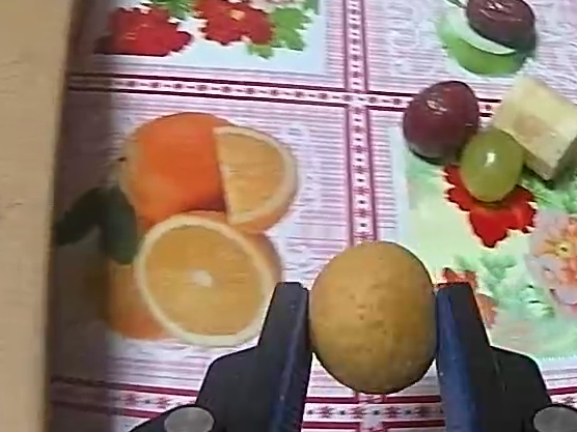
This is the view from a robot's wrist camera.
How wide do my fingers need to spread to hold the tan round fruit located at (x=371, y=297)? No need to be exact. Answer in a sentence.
Side to side, the width of the tan round fruit located at (x=371, y=297) is about 2 cm.

